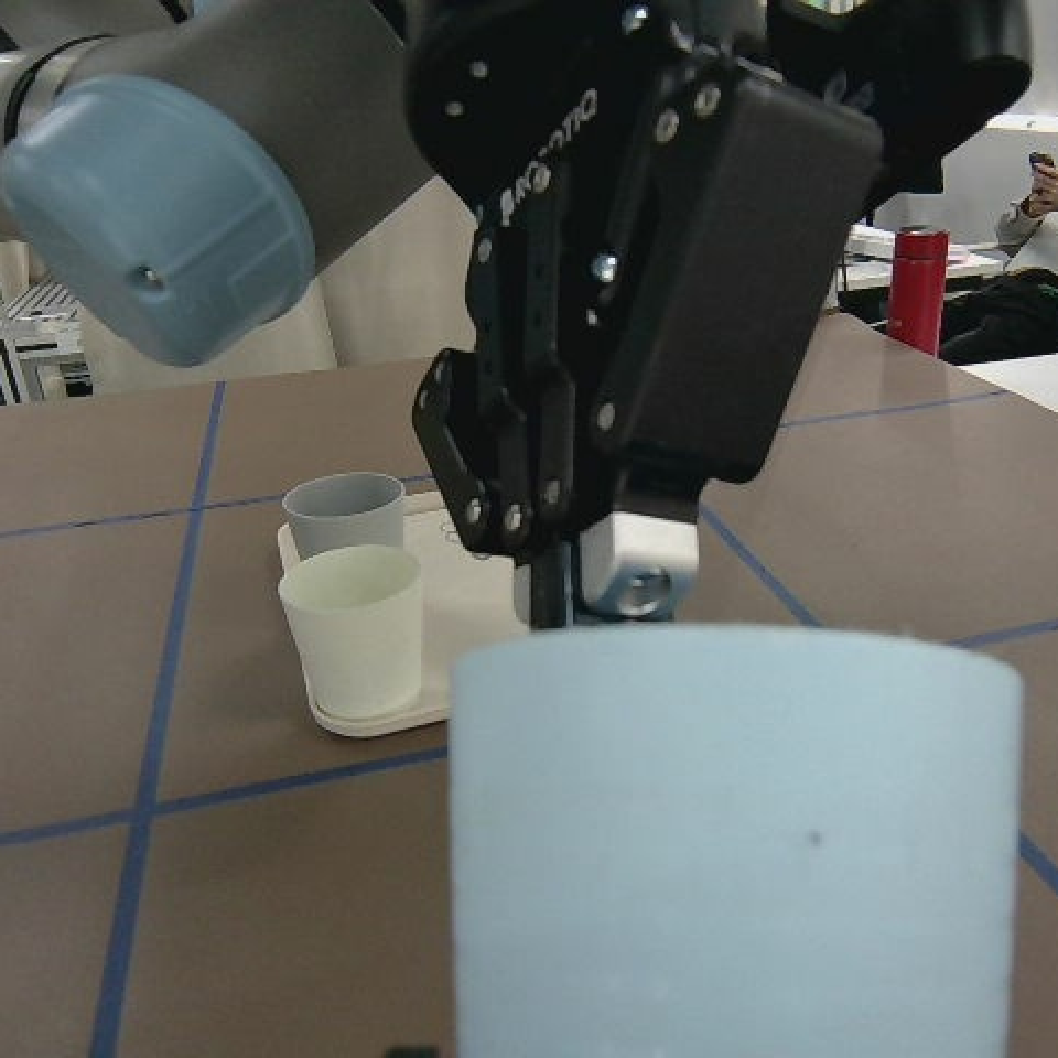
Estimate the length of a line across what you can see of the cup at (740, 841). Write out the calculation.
True size ≈ 7.4 cm
Edges: (452, 841), (1017, 841)
Apparent size = 1017 − 452 = 565 px
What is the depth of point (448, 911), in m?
0.447
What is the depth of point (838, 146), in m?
0.154
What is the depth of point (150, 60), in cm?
29.1
